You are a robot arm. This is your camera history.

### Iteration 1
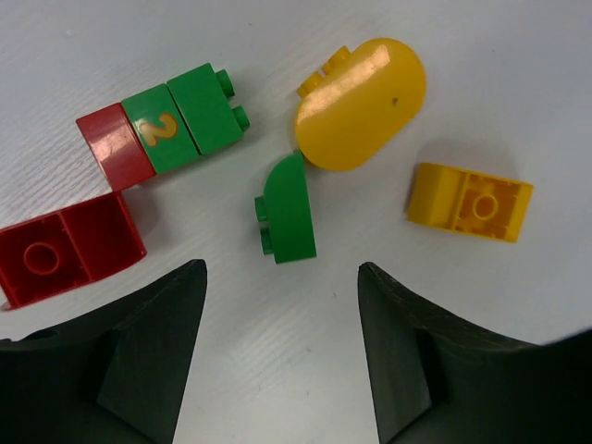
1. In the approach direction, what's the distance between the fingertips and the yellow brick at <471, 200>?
4.3 centimeters.
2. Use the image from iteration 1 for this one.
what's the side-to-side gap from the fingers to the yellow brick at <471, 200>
9.5 centimeters right.

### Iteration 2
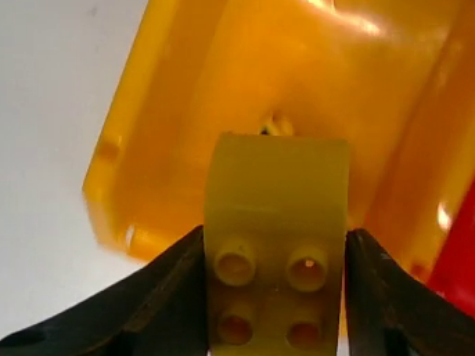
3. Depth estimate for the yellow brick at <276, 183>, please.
12.2 centimeters.

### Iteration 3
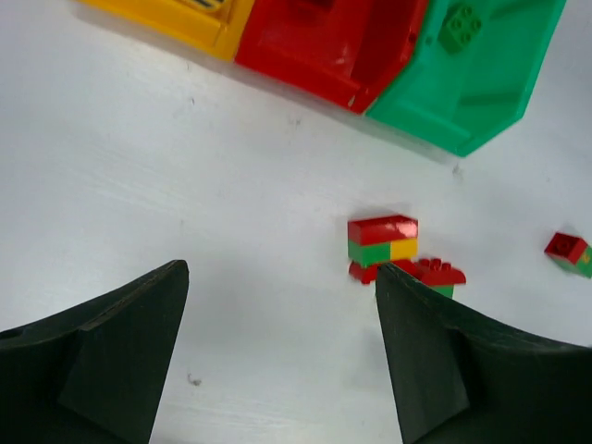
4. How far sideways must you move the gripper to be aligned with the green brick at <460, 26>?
16.0 centimeters right.
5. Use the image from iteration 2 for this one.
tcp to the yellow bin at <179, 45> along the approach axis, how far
7.6 centimeters.
